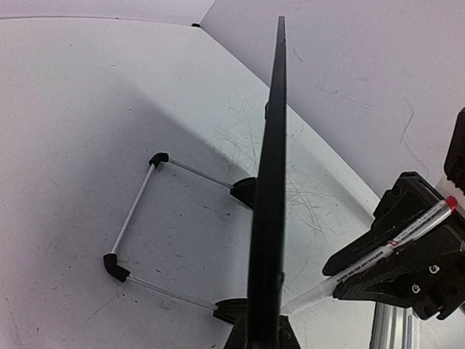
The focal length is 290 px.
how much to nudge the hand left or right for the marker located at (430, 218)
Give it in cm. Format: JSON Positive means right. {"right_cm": 9.9}
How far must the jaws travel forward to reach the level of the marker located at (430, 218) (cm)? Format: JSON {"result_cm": 6.5}
